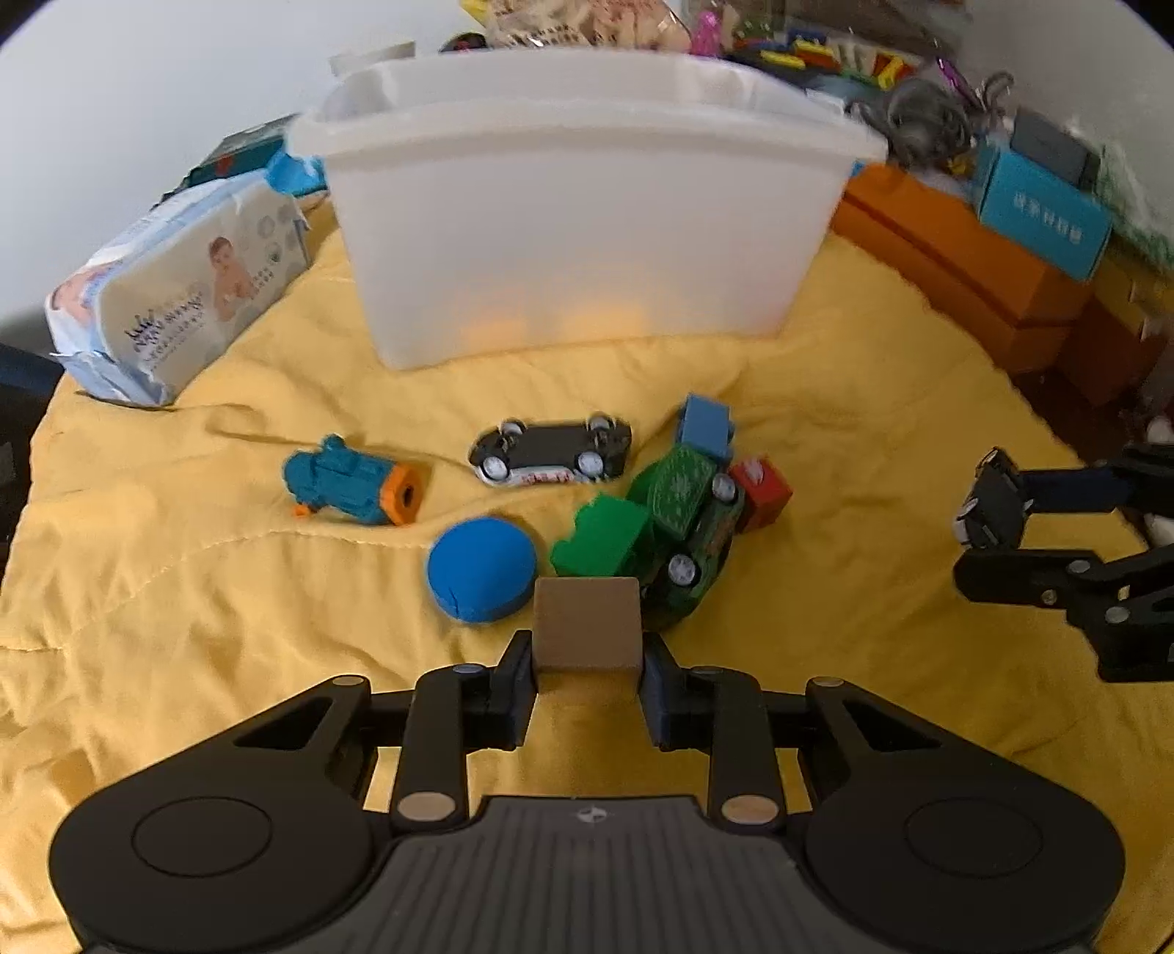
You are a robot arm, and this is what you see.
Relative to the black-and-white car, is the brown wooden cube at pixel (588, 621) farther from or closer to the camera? Closer.
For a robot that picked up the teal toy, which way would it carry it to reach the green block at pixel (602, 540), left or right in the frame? Right.
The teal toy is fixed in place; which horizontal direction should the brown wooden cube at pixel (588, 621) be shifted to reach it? Left.
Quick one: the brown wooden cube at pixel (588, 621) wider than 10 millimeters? Yes.
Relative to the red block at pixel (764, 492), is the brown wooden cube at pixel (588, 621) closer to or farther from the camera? Closer.
